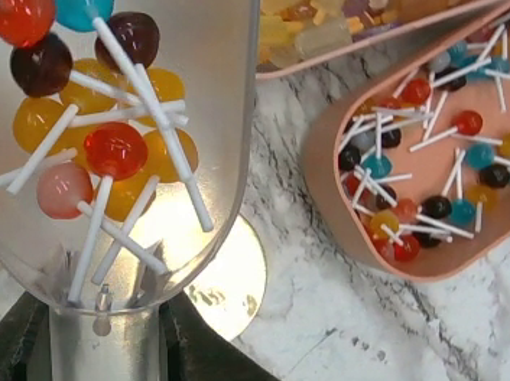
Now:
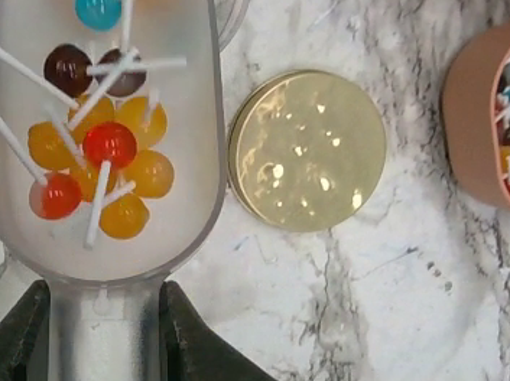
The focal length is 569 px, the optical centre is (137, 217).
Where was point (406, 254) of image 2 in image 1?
[326, 337]
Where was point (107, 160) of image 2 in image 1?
moved
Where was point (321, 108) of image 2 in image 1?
hidden
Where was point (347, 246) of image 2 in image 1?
[262, 347]
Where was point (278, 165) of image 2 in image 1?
hidden
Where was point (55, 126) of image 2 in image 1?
out of view
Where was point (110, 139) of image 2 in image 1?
moved
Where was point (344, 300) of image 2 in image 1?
out of view
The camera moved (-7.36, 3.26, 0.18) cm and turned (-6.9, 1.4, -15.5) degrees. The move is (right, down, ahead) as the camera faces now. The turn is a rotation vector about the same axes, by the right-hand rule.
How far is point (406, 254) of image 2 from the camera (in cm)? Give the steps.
In image 1: (326, 337)
Lens distortion: small
Without the rotation = (326, 337) rotated by (6.9, -1.4, 15.5) degrees = (278, 310)
Shift in x = 278 - 406 = -128 px
Pixels from centre = 278 - 137 = 141 px
Depth = (focal length * move right - pixels from centre * move ahead) / shift = (569 * (-7.36) - 141 * 0.18) / (-128) = (-4187.84 - 25.38) / (-128) = -4213.22 / (-128) = 32.9 cm
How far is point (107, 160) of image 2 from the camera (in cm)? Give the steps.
In image 1: it moved, so can't triangulate
Estimated depth: about 12.9 cm
